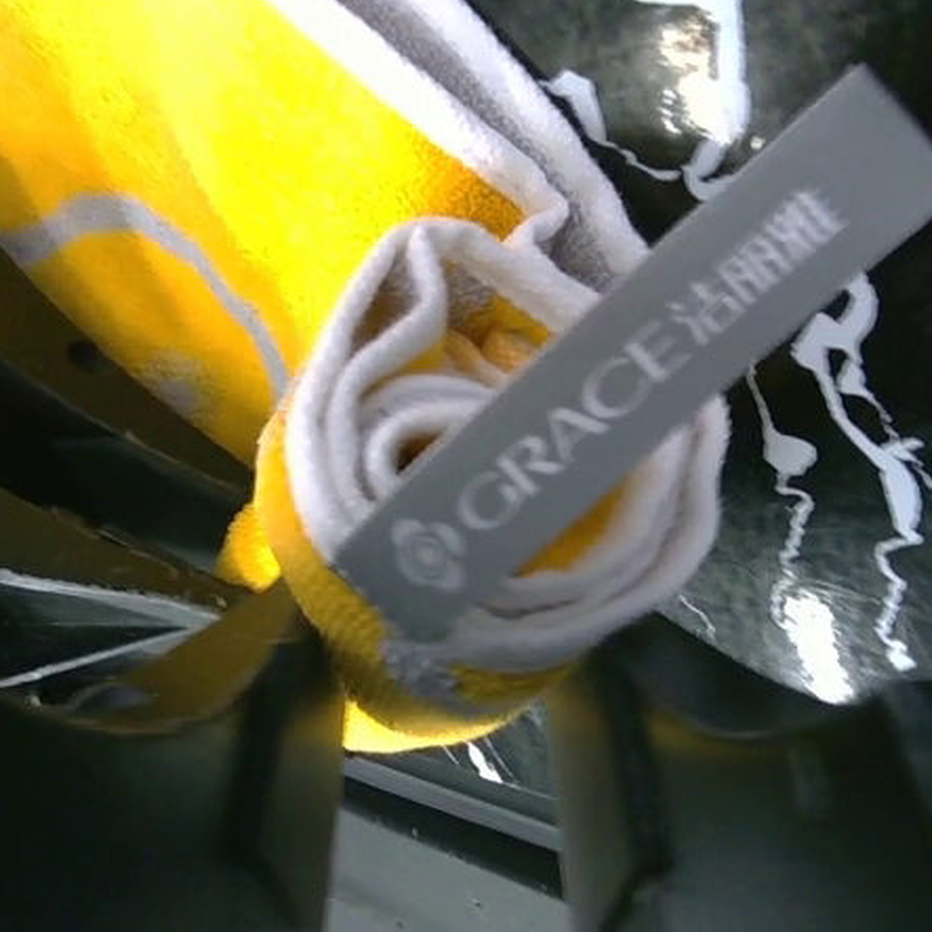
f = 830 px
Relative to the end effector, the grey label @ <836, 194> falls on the right.
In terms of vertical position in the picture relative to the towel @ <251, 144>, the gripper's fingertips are further down.
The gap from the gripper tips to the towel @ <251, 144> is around 76 millimeters.
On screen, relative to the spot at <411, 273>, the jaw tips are lower.
